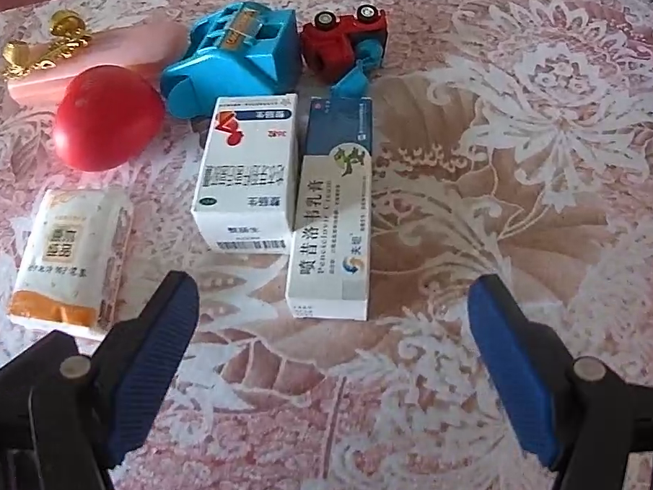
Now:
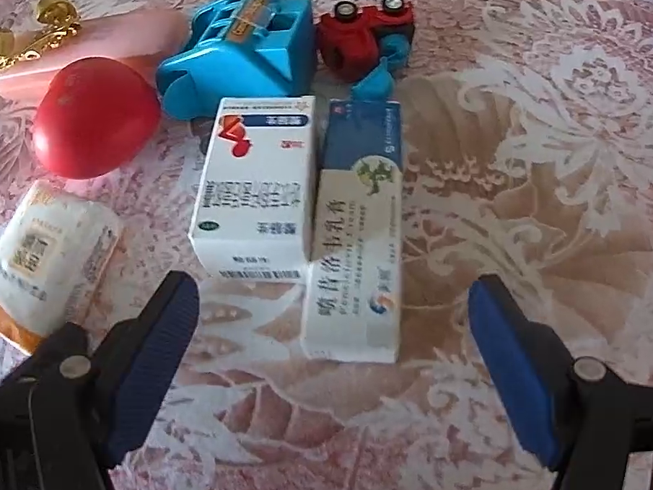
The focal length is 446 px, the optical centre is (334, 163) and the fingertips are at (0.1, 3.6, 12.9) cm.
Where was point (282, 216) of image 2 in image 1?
[268, 191]
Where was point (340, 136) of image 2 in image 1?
[319, 128]
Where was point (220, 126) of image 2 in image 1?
[216, 121]
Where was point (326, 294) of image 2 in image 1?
[306, 257]
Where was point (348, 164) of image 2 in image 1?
[326, 151]
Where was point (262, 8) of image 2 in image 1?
[251, 20]
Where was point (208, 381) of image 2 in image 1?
[208, 340]
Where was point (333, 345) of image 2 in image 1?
[313, 299]
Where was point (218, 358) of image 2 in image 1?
[217, 319]
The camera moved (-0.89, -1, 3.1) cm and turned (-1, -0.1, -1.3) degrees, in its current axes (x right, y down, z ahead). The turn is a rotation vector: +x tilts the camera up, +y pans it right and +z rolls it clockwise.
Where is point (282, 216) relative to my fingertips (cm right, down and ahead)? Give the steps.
In image 1: (268, 191)
Lens distortion: small
With the camera's turn undone = (268, 191) rotated by (1, 0.1, 1.3) degrees = (268, 182)
Parallax in y = 182 - 216 = -34 px
Pixels from centre = 182 - 163 = 19 px
Depth = (focal length × move down - pixels from centre × move ahead) / parallax = (446 × (-1) - 19 × 3.1) / (-34) = (-446 - 58.9) / (-34) = -504.9 / (-34) = 14.8 cm
Right of the camera = (x - centre x) × depth / focal length = (282 - 334) × 14.8 / 446 = -1.7 cm
Down from the camera = (y - centre y) × depth / focal length = (216 - 163) × 14.8 / 446 = 1.8 cm
From the fingertips = (right, down, depth) - fingertips = (-1.7, 1.8, 14.8) - (0.1, 3.6, 12.9) = (-1.8, -1.8, 1.9) cm
Between the fingers? no
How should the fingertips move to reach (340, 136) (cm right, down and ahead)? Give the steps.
In image 1: (319, 128)
Lens distortion: small
With the camera's turn undone = (319, 128) rotated by (1, 0.1, 1.3) degrees = (321, 120)
Parallax in x = 321 - 340 = -19 px
Pixels from centre = 321 - 334 = -13 px
Depth = (focal length × move right - pixels from centre × move ahead) / parallax = (446 × (-0.89) - (-13) × 3.1) / (-19) = (-396.94 - (-40.3)) / (-19) = -356.64 / (-19) = 18.8 cm
Right of the camera = (x - centre x) × depth / focal length = (340 - 334) × 18.8 / 446 = 0.3 cm
Down from the camera = (y - centre y) × depth / focal length = (136 - 163) × 18.8 / 446 = -1.1 cm
From the fingertips = (right, down, depth) - fingertips = (0.3, -1.1, 18.8) - (0.1, 3.6, 12.9) = (0.2, -4.7, 5.9) cm
Between the fingers? no
